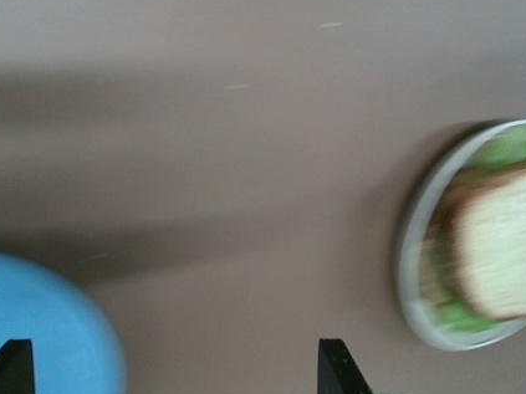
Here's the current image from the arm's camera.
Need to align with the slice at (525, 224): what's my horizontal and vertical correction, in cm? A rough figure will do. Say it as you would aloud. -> twenty-four centimetres to the right and zero centimetres up
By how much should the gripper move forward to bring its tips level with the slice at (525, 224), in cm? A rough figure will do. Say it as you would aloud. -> nineteen centimetres
